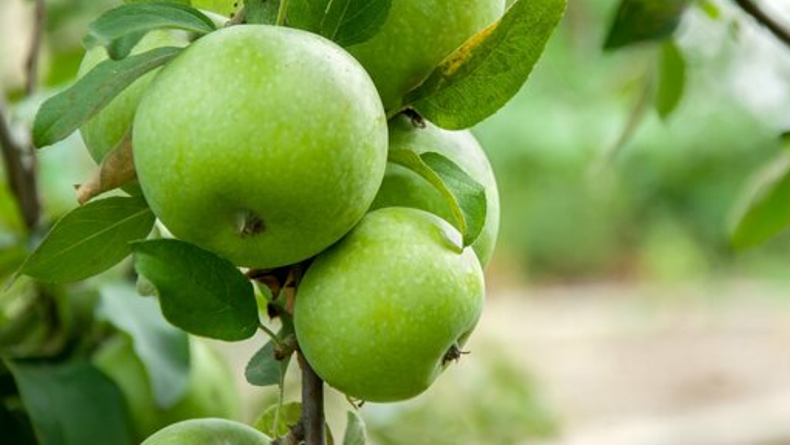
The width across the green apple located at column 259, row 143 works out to 7.4 centimeters.
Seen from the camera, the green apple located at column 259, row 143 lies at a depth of 50.4 centimeters.
